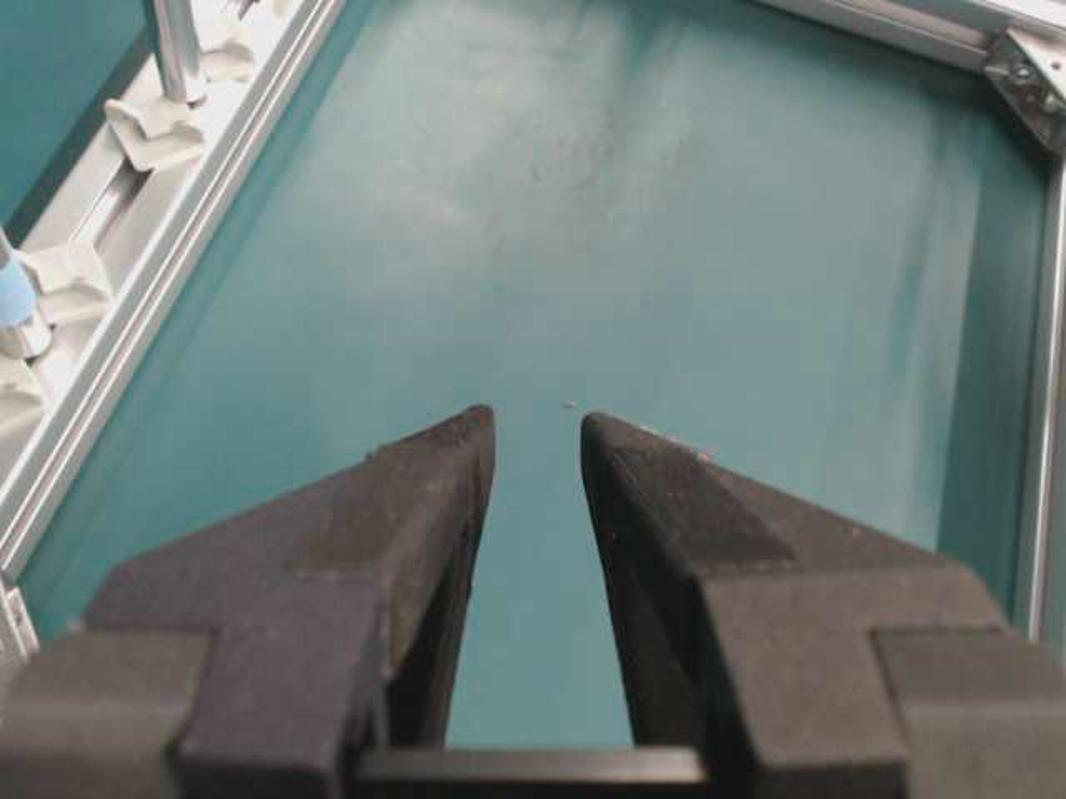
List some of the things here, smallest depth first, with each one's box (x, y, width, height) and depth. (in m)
white plastic clip: [22, 240, 91, 86]; 0.248 m
metal rod: [143, 0, 64, 105]; 0.257 m
white plastic clip: [105, 97, 100, 74]; 0.270 m
metal rod: [1014, 161, 52, 483]; 0.285 m
white plastic clip: [200, 5, 57, 77]; 0.285 m
metal corner bracket: [756, 0, 310, 653]; 0.346 m

